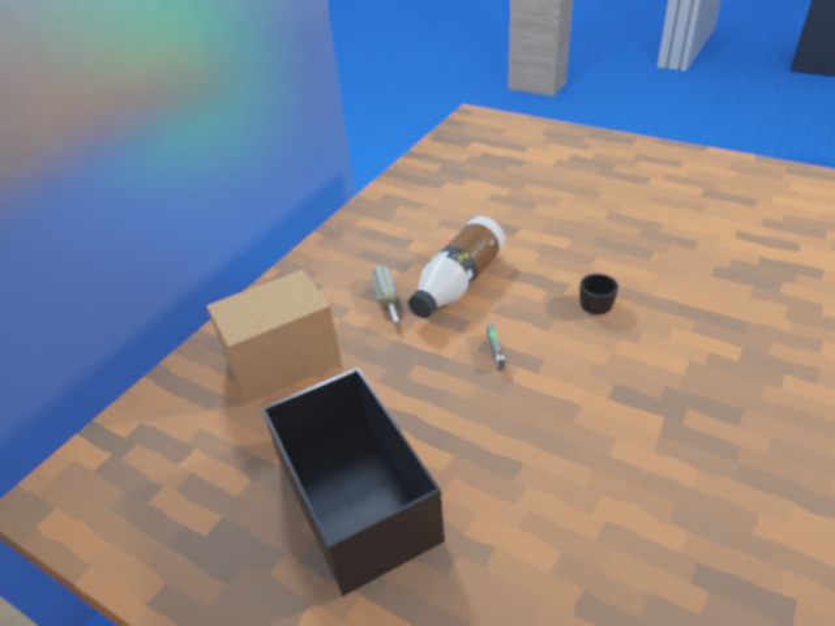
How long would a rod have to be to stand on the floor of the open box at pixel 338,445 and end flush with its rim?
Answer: 7.1 cm.
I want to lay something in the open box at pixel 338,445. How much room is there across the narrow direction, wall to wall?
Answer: 8.7 cm.
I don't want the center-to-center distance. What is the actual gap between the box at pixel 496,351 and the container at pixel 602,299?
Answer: 10.5 cm.
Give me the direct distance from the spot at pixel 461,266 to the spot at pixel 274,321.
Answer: 22.1 cm.
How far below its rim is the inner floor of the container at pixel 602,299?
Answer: 2.4 cm.
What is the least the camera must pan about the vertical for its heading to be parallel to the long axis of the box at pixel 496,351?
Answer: 3 degrees.
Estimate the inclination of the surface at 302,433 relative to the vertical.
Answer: 0 degrees.
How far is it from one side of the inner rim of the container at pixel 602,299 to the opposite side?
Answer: 3.5 cm.
